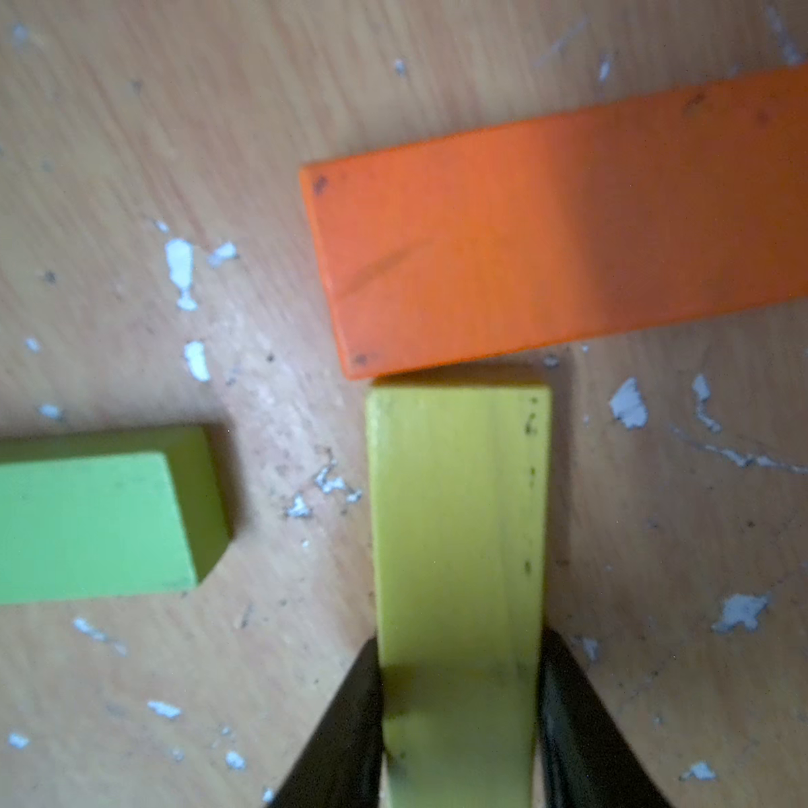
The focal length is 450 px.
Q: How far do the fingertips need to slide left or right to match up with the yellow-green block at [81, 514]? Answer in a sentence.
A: The lateral shift required before the jaws line up with the yellow-green block at [81, 514] is 6.2 cm left.
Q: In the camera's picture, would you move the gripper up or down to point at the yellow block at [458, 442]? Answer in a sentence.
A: In image space, the end effector points at the yellow block at [458, 442] after moving up.
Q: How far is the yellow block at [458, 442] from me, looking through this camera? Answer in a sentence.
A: The z-distance from the camera to the yellow block at [458, 442] is 7.3 cm.
